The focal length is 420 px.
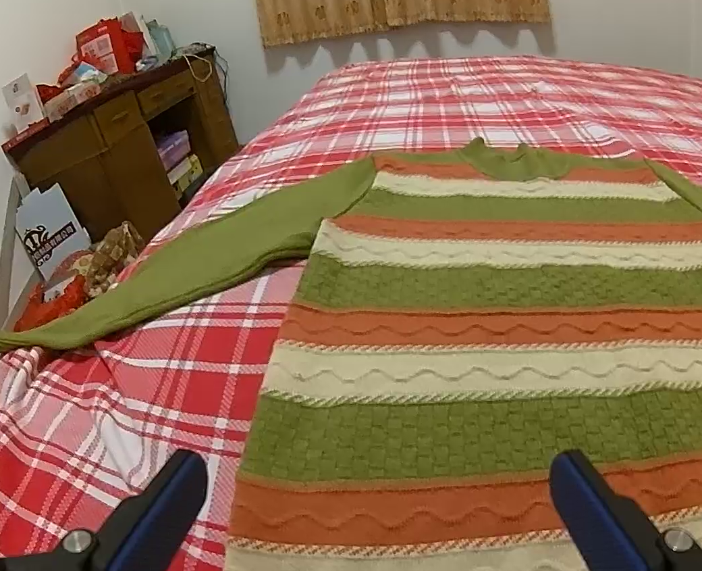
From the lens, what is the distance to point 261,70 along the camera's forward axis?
2049 mm

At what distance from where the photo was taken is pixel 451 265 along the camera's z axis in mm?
295

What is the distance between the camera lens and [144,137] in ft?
4.784

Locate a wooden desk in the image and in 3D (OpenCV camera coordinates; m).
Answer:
(117, 142), at (-0.877, -0.558, 1.316)

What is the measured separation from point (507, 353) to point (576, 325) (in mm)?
52

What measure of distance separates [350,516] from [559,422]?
0.116 m

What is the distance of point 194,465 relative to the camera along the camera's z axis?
0.094m

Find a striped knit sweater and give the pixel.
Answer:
[514, 359]

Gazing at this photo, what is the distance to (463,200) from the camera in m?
0.378

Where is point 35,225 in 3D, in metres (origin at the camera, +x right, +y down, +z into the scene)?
(-1.294, -0.288, 1.319)

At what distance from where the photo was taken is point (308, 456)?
0.197 meters

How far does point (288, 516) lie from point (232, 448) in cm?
5.6

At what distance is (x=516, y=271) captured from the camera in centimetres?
27.7

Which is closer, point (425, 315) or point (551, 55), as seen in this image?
point (425, 315)

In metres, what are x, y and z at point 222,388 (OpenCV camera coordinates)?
(-0.082, 0.063, 0.246)

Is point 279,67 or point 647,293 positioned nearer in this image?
point 647,293

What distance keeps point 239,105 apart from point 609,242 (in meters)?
2.319

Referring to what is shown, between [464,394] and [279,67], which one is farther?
[279,67]

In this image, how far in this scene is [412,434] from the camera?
0.200 metres
